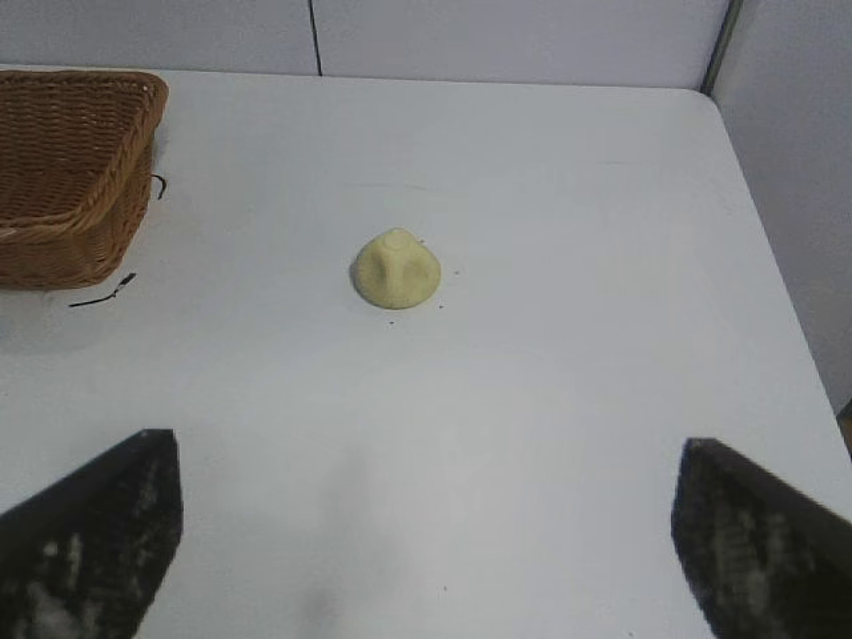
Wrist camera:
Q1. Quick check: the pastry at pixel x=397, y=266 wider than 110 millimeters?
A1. No

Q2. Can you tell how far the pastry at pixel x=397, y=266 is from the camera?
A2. 458 millimeters

